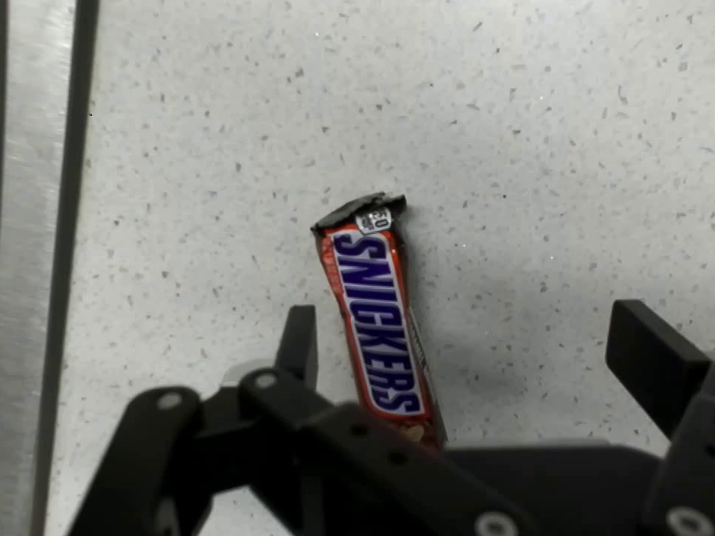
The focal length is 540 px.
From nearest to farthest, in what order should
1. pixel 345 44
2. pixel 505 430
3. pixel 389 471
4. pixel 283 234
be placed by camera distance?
pixel 389 471 < pixel 345 44 < pixel 283 234 < pixel 505 430

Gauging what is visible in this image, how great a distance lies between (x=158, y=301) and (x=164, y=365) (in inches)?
1.16

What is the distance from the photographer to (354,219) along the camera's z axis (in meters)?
0.19

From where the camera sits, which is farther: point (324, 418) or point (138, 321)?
point (138, 321)

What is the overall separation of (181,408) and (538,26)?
0.17 metres

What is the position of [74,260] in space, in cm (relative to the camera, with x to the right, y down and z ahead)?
(-11.5, -0.3, 22.0)

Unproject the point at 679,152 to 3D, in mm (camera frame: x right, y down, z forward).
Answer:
(118, -43, 198)

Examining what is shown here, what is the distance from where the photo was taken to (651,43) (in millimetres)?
188

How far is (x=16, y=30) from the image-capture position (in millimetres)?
192

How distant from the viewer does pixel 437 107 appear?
19.7 cm

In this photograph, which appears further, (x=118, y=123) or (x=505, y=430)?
(x=505, y=430)

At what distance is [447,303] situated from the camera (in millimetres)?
220

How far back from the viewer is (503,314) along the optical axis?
22.0 centimetres

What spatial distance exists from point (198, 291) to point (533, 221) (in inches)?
5.36

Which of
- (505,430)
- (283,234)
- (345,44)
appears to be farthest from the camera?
(505,430)

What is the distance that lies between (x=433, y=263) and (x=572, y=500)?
139 mm

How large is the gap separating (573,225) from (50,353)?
0.721 ft

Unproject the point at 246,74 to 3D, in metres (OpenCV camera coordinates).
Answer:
(-0.040, -0.070, 0.196)

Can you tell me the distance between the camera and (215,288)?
22.1 centimetres

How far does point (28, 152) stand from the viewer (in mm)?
204

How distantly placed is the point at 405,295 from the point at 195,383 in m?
0.10

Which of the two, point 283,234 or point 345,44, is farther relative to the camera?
point 283,234

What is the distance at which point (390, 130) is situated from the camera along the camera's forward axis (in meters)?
0.20
